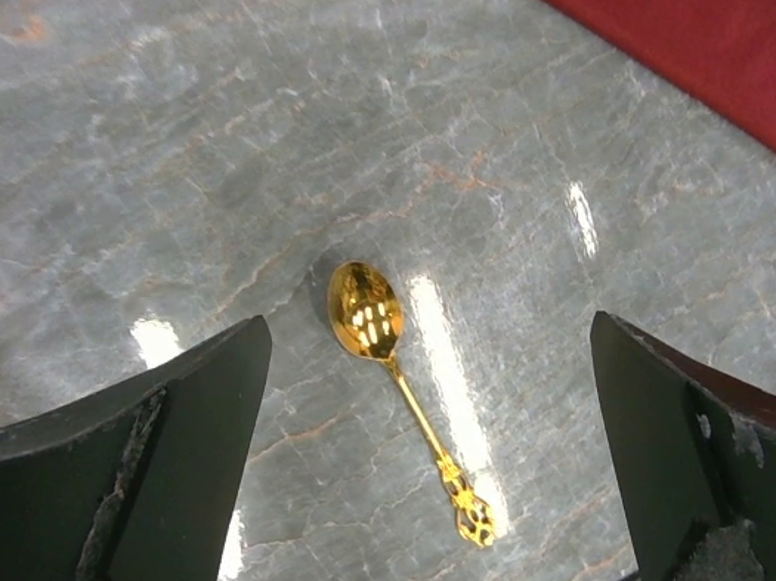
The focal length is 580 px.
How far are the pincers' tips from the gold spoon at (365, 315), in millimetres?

~176 mm

